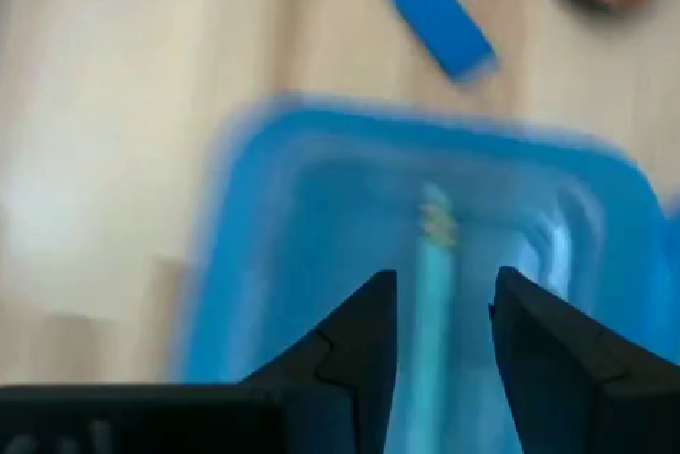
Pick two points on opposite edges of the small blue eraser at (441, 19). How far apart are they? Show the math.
Physical span ≈ 2.1 cm
Edges: (419, 36), (460, 5)
Span in the image = √((460 − 419)² + (36 − 5)²) = 51 px
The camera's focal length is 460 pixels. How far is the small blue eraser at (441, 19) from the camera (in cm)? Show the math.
Distance = focal length × physical span ÷ span in the image = 460 × 2.1 ÷ 51 = 18.9 cm
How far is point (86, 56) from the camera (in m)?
0.193
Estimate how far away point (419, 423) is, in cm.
16.4
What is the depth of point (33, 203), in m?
0.186
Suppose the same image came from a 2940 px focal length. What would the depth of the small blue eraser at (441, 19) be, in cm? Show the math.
Distance = focal length × physical span ÷ span in the image = 2940 × 2.1 ÷ 51 = 121.1 cm
